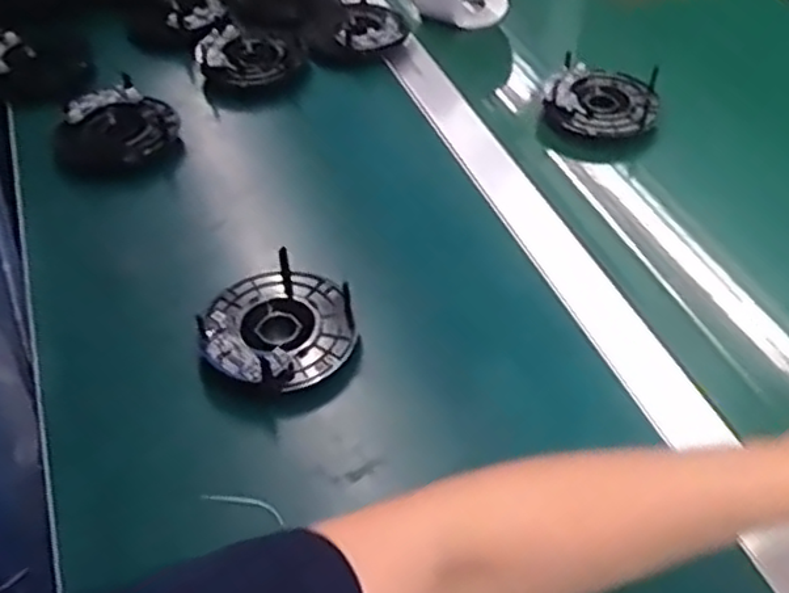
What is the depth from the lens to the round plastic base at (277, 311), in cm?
53.8
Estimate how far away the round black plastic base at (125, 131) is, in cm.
68.0
